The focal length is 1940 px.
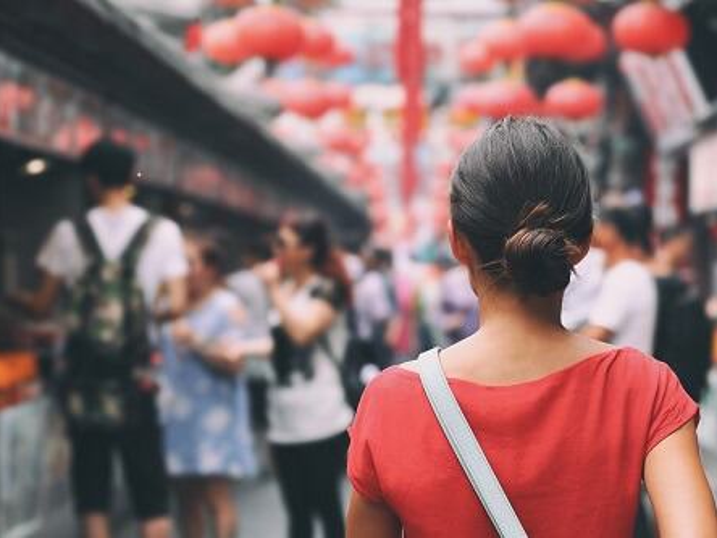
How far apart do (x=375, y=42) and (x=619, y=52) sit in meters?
22.8

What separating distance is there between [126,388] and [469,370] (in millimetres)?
6008

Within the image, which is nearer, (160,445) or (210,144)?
(160,445)

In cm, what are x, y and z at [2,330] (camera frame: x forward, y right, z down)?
(1163, -213, 37)

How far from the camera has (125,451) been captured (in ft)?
30.0

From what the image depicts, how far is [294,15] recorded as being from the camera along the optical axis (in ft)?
50.6

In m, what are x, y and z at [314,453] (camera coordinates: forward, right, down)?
(8.93, -0.20, 0.85)

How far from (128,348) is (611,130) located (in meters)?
20.0

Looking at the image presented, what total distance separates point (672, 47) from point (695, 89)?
15.4 ft

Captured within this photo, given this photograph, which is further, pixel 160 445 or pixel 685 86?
pixel 685 86

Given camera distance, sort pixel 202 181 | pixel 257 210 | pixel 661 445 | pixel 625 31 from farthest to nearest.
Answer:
pixel 257 210, pixel 202 181, pixel 625 31, pixel 661 445

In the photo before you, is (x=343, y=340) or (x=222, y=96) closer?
(x=343, y=340)

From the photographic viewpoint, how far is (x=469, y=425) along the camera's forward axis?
10.3 ft

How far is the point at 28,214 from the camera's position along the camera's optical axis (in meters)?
15.0

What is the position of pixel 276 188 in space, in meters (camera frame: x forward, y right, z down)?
(35.57, -1.49, -1.48)

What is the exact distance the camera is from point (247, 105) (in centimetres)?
2200

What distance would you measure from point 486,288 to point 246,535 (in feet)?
31.2

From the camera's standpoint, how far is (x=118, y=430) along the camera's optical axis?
902 centimetres

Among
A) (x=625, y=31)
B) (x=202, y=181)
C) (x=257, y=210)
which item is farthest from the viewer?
(x=257, y=210)

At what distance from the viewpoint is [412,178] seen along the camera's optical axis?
27998 millimetres

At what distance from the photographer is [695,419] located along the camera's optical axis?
3184mm

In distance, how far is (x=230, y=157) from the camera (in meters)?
26.5

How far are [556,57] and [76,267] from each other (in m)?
8.30
